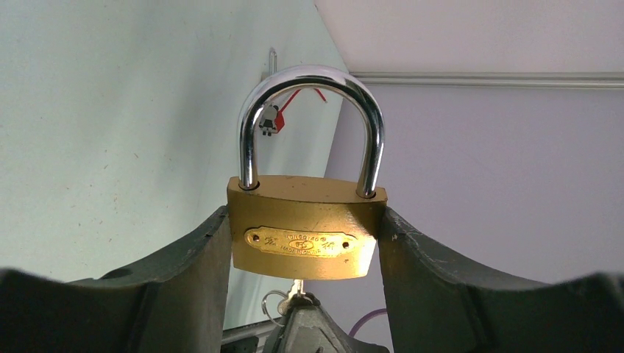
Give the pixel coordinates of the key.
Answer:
[296,287]

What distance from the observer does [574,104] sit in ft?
2.484

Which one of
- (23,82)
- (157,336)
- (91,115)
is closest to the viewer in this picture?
(157,336)

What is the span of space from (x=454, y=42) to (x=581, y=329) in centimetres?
83.9

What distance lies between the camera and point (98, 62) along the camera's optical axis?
32.3 cm

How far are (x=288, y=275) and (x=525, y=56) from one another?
2.779 ft

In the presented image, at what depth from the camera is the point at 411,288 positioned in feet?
0.311

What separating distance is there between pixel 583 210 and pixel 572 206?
2.0 centimetres

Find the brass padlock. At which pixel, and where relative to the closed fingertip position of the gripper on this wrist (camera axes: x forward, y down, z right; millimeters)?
[305,235], offset (-14, 6, -2)

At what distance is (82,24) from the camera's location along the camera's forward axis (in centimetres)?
30.5

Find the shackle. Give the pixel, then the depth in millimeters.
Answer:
(313,81), 105 millimeters

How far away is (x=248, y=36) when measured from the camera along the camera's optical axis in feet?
1.719

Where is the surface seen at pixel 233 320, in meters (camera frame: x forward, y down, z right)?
(0.603, 0.275, -0.155)

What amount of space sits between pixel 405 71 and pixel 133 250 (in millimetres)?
805

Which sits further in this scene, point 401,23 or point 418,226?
point 418,226

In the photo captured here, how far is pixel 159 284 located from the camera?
2.58 inches

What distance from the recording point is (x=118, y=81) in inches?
13.51

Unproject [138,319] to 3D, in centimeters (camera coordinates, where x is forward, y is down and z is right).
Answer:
(5.8, 2.6, -3.2)

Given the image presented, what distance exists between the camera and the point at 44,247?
0.996 ft

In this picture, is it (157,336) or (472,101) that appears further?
(472,101)
